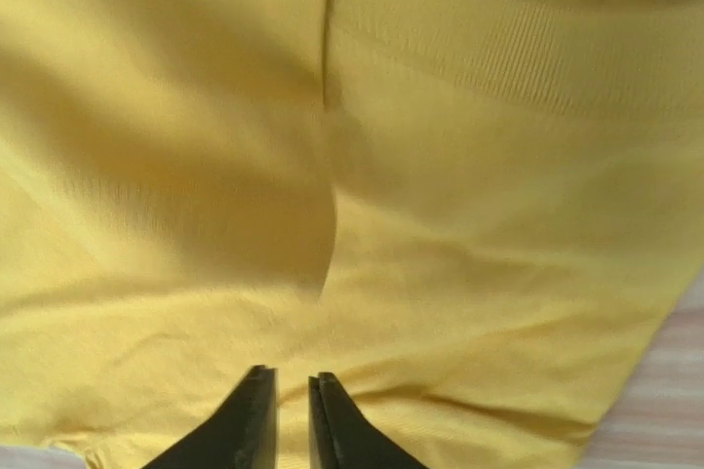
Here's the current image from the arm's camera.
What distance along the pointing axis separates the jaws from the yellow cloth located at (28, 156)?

0.060 m.

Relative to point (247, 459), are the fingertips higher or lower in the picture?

Higher.

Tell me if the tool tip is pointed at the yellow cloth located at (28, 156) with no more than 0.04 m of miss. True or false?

False.

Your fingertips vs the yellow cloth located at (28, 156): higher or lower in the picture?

Lower.

